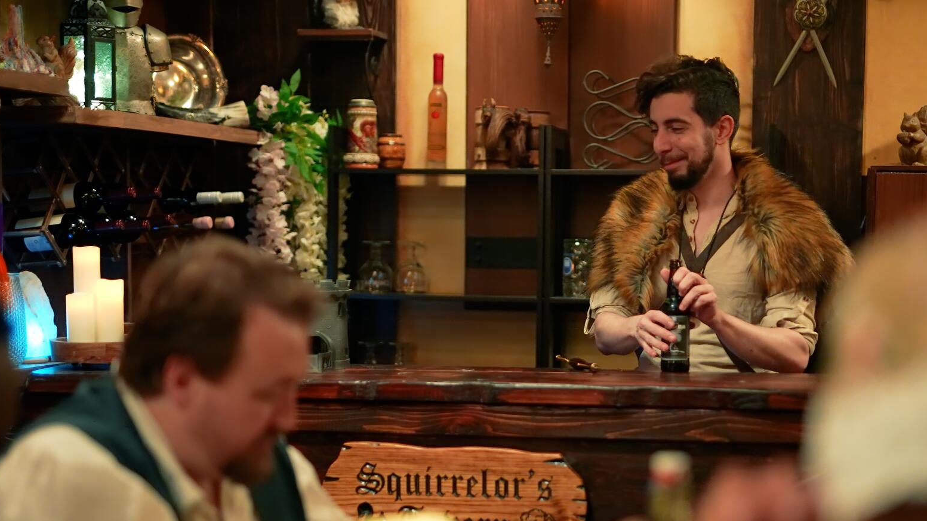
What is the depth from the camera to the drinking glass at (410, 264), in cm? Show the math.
Edge pixels: (412, 241), (413, 293)
Actual size across the line of sight ≈ 23.1 cm
Size in the image = √((413 − 412)² + (293 − 241)²) = 52 px
Focal length ≈ 1270 px
Depth = focal length × actual size / size in the image = 1270 × 23.1 / 52 = 564.2 cm
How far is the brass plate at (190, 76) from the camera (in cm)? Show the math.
Edge pixels: (190, 34), (190, 109)
Actual size across the line of sight ≈ 29.5 cm
Size in the image = 109 − 34 = 75 px
Depth = focal length × actual size / size in the image = 1270 × 29.5 / 75 = 499.5 cm
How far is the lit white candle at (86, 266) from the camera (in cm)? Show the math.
Edge pixels: (86, 245), (87, 292)
Actual size across the line of sight ≈ 12.9 cm
Size in the image = √((87 − 86)² + (292 − 245)²) = 47 px
Depth = focal length × actual size / size in the image = 1270 × 12.9 / 47 = 348.6 cm
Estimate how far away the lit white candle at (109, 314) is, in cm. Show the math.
Edge pixels: (109, 279), (110, 342)
Actual size across the line of sight ≈ 17.0 cm
Size in the image = √((110 − 109)² + (342 − 279)²) = 63 px
Depth = focal length × actual size / size in the image = 1270 × 17.0 / 63 = 342.7 cm
